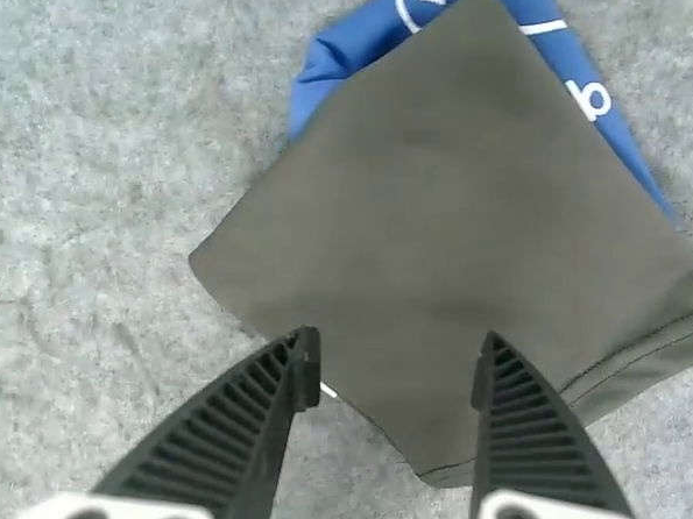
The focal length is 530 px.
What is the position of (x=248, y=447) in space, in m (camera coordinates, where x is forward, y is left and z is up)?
(0.095, 0.017, -0.034)

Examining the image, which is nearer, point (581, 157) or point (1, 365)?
point (581, 157)

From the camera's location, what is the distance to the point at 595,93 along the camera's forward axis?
208mm

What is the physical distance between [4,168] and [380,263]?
179 mm

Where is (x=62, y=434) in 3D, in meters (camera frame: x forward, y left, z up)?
(0.273, 0.146, -0.090)

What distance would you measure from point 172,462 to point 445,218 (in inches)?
5.56

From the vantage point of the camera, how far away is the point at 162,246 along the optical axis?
24.8 cm

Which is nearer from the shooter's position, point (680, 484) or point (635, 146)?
point (635, 146)

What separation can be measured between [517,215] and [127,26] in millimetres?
181

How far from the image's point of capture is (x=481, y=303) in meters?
0.210

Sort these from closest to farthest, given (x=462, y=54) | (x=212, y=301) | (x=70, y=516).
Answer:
1. (x=70, y=516)
2. (x=462, y=54)
3. (x=212, y=301)

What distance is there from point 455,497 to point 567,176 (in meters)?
0.174

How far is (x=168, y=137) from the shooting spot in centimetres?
23.6

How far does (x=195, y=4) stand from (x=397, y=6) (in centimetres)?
8.6

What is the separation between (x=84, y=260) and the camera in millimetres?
250

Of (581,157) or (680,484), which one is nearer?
(581,157)

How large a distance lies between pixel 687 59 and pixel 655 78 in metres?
0.016

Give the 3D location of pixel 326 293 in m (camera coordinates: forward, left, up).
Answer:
(0.201, 0.008, -0.013)

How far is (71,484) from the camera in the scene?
28.0cm

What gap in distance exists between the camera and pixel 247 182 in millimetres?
240

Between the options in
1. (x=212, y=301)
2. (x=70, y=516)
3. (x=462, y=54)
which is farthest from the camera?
(x=212, y=301)

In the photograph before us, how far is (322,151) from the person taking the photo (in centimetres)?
19.2

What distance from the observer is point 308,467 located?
0.900ft
